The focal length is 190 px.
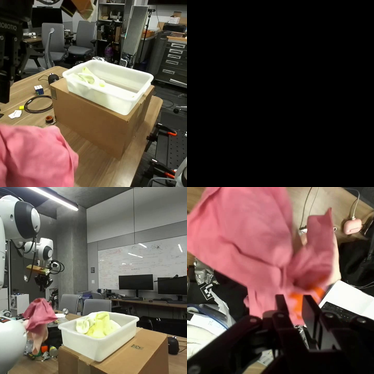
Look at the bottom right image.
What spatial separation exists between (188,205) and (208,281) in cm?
23.9

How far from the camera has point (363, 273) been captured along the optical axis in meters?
0.854

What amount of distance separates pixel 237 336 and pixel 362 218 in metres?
0.810

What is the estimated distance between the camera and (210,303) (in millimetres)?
668

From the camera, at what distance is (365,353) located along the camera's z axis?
90mm

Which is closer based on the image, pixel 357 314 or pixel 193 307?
pixel 193 307

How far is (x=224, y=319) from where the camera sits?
26.25 inches

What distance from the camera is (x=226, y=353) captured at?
0.290 ft

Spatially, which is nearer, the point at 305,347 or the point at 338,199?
the point at 305,347

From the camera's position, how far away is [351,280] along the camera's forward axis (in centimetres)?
81.8

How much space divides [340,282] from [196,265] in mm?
537

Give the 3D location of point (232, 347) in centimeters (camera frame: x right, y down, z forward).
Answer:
(-2.4, 3.3, 9.2)

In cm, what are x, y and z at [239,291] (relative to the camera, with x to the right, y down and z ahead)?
(-12.9, 3.7, 59.4)

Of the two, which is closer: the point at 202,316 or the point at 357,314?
the point at 202,316

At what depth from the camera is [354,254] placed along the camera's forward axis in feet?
2.523

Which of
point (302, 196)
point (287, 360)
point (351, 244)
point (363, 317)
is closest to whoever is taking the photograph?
point (287, 360)

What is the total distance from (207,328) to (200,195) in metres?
0.468

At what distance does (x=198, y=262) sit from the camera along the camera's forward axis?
60.6 cm

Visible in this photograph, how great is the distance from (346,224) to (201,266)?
21.83 inches

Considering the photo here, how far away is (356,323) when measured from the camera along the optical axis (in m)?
0.125

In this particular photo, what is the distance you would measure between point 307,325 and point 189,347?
0.743 metres

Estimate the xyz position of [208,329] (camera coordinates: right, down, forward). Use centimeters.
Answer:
(-27.3, 18.8, 70.3)

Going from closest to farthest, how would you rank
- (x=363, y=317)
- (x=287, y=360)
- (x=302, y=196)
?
(x=287, y=360), (x=363, y=317), (x=302, y=196)
